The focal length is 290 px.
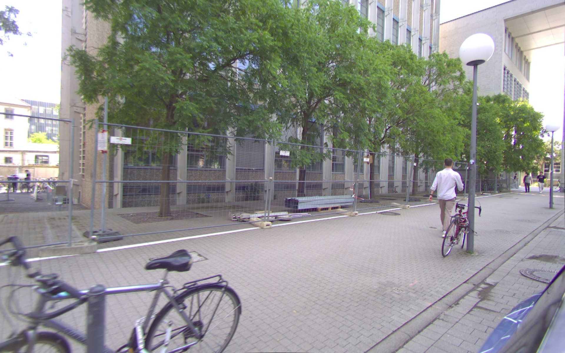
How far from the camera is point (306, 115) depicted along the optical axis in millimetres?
11564

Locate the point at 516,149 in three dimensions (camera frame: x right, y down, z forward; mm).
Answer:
(19362, -1870, 23769)

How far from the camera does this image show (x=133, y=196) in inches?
501

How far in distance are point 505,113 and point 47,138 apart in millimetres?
29381

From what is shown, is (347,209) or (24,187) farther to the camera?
(24,187)

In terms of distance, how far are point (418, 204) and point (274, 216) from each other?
7616mm

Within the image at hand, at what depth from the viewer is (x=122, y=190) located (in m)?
12.5

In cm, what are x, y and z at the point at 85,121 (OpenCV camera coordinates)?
(-460, -118, 695)

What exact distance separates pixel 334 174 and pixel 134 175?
13.9 metres

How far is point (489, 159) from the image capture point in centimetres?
2049

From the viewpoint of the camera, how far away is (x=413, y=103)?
43.5 ft

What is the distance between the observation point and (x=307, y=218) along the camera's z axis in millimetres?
8120

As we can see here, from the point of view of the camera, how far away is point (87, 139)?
15977 mm

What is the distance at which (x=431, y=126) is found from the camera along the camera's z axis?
12026 millimetres

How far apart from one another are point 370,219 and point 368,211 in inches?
63.2

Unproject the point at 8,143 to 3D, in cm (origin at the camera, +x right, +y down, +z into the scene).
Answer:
(-4739, -502, 5131)

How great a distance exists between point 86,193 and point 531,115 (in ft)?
100

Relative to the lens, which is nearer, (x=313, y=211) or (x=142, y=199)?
(x=313, y=211)

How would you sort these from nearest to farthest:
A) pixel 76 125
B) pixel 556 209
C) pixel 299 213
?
pixel 76 125 < pixel 299 213 < pixel 556 209

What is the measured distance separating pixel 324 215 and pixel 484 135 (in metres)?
17.6

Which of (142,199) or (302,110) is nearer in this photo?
(302,110)

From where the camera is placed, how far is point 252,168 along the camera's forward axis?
16.9 meters

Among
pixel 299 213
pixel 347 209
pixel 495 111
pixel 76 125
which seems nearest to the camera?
pixel 76 125
